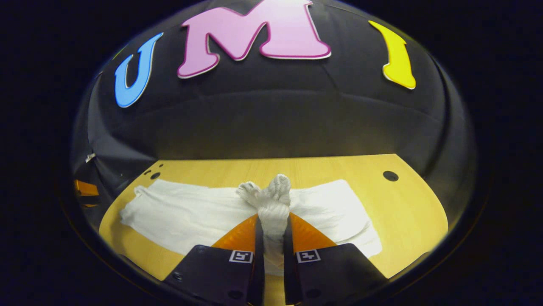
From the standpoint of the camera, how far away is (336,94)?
35.1cm

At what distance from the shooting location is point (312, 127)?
44.1 cm

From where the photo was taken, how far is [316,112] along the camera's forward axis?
0.402m

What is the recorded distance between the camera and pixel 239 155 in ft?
1.768

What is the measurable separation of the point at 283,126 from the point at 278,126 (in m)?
0.016

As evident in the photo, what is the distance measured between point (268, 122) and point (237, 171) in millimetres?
241

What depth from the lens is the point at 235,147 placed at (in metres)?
0.512

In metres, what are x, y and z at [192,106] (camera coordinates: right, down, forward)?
(-0.282, -0.199, 0.391)

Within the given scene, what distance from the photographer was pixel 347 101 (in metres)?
0.361

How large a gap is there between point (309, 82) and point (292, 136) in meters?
0.218

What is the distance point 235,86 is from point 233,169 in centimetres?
34.8

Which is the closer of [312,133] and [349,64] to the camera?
[349,64]

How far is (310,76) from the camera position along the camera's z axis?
32.3 centimetres

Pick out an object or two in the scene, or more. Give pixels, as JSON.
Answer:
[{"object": "ribbed cuffs", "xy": [274, 197]}, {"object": "spread trousers", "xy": [190, 212]}]

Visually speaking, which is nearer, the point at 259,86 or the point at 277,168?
the point at 259,86

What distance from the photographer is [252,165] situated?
540 millimetres

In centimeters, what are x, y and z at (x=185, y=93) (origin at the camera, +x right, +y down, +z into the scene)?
(-30.6, -25.1, 35.3)

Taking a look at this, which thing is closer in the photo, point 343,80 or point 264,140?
point 343,80
